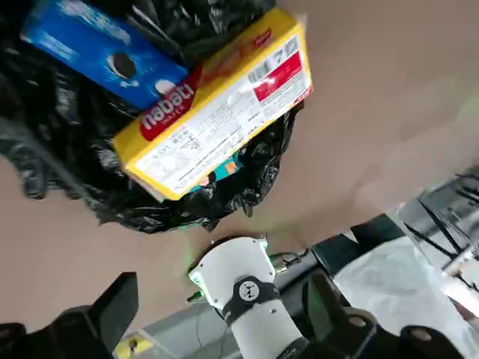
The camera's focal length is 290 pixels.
- End effector frame, image vertical: up or down toward the blue packet seen at (90, 41)?
= up
- End effector frame, image vertical: up or down toward the yellow box seen at (257, 78)?
= up
- Would you need to slide right to line up with the blue packet seen at (90, 41)?
= No
- sideways offset the yellow box seen at (257, 78) vs gripper
Report lengths in cm.
= right 2.1
